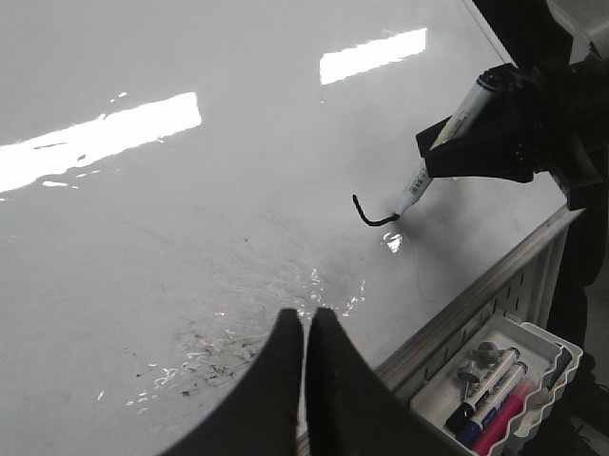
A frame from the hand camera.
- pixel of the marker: (461, 116)
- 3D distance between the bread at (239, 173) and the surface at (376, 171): not in the image
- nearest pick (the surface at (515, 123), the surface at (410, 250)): the surface at (515, 123)
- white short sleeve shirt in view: no
